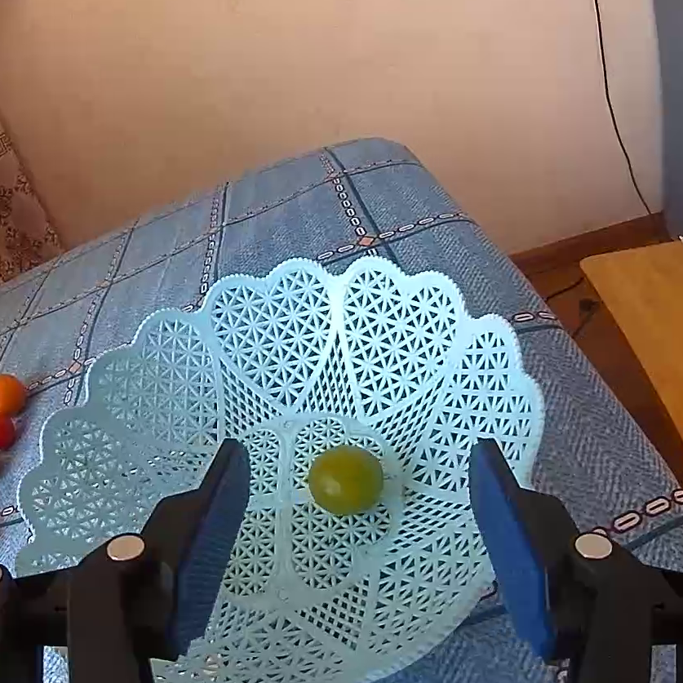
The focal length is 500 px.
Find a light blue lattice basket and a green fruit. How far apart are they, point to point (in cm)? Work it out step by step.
Light blue lattice basket: at (294, 362), depth ≈ 26.3 cm
Green fruit: at (344, 481), depth ≈ 18.3 cm
Offset across the image ≈ 4.8 cm
Depth offset = 26.3 − 18.3 = 8.0 cm
Total distance = √(offset across the image² + depth offset²) = √(4.8² + 8.0²) = 9.3 cm
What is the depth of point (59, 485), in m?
0.196
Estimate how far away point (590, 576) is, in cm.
6.9
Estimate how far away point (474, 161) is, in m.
1.224
